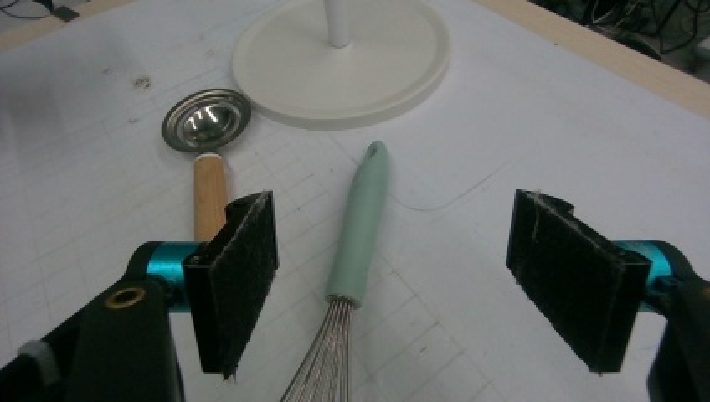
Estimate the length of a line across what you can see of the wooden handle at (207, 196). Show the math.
Actual size ≈ 2.3 cm
Edge pixels: (193, 196), (228, 196)
Size in pixels = 228 − 193 = 35 px
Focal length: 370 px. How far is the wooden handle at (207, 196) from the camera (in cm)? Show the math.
Depth = focal length × actual size ÷ size in pixels = 370 × 2.3 ÷ 35 = 24.3 cm
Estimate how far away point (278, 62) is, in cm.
33.8
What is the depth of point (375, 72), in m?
0.32
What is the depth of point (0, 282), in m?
0.24
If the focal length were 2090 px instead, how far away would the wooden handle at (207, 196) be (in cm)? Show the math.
Depth = focal length × actual size ÷ size in pixels = 2090 × 2.3 ÷ 35 = 137.3 cm
